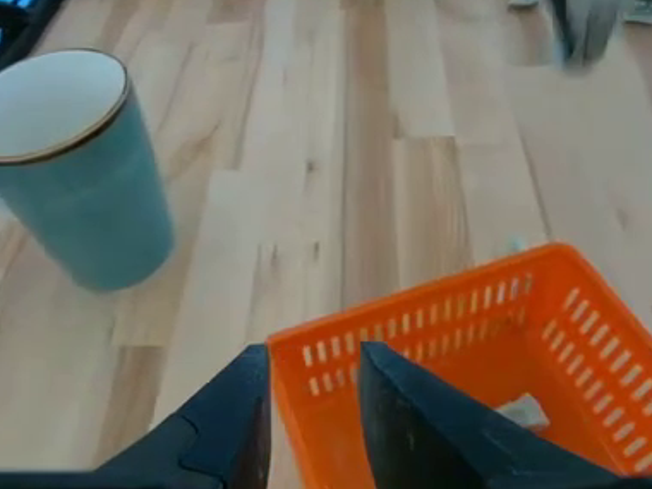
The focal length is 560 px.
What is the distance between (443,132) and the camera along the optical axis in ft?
1.356

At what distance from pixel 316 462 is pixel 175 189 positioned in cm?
22.3

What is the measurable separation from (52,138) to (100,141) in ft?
0.072

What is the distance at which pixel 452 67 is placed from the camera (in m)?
0.465

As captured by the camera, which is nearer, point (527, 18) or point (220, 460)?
point (220, 460)

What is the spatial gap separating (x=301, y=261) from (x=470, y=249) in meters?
0.102

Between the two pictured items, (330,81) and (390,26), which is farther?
(390,26)

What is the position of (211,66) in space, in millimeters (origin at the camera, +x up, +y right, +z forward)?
(160, -104, 498)

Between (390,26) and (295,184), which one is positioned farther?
(390,26)

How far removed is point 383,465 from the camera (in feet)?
0.294

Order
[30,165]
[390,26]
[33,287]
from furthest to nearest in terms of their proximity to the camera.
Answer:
[390,26], [33,287], [30,165]

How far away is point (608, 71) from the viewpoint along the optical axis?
0.446 meters

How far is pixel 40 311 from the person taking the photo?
33.1cm

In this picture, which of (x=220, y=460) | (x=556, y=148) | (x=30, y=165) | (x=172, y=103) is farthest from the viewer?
(x=172, y=103)

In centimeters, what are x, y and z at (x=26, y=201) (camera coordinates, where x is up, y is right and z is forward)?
(2.2, -15.2, 26.8)

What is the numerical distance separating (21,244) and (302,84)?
0.831ft

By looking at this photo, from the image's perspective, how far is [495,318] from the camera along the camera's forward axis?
282mm

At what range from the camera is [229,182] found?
1.300 ft

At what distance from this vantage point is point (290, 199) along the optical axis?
0.380 m

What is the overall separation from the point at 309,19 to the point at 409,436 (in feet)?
1.694

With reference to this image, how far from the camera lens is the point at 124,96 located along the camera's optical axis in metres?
0.272

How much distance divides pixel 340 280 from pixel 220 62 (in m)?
0.271

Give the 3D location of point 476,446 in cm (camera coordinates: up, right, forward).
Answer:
(-2.4, 1.7, 6.6)
